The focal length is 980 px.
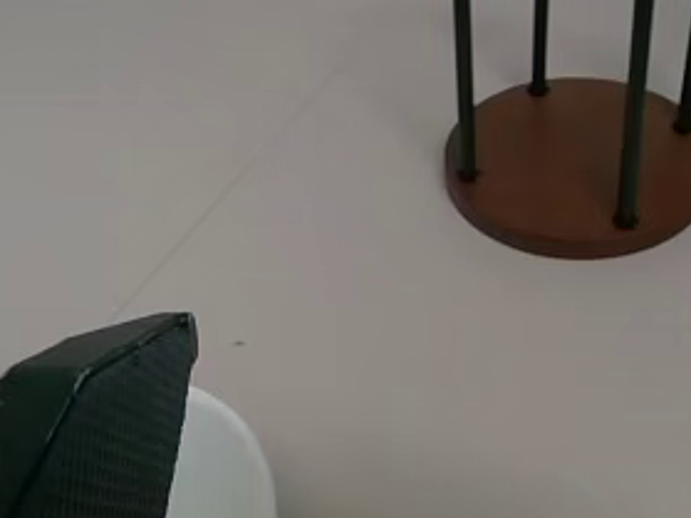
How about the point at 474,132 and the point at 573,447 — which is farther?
the point at 474,132

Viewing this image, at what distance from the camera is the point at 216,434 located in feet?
0.711

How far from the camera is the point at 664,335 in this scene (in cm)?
31.3

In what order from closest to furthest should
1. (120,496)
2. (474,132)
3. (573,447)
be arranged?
1. (120,496)
2. (573,447)
3. (474,132)

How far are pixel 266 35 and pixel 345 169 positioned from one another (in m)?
0.119

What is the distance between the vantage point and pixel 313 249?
1.206ft

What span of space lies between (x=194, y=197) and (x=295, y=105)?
69mm

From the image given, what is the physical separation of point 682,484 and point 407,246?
13.4cm

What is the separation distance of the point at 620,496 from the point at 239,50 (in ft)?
0.968

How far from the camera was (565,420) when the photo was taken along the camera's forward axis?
29.6 centimetres

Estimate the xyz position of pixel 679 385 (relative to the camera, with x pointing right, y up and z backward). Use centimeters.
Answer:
(10.5, -4.0, -29.8)

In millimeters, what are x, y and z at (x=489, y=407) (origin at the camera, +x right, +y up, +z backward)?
(45, -47, -303)

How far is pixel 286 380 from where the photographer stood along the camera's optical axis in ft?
1.063

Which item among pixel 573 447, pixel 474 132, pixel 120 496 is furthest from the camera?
pixel 474 132

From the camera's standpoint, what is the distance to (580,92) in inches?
15.88

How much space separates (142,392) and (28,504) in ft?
0.076

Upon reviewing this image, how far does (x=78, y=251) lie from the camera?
386mm

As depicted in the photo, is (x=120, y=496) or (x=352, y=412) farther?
(x=352, y=412)

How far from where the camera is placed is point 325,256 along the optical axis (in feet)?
1.195

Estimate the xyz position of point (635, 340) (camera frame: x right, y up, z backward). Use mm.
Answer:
(95, -27, -313)

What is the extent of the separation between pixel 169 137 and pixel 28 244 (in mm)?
79

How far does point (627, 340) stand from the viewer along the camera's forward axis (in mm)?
314
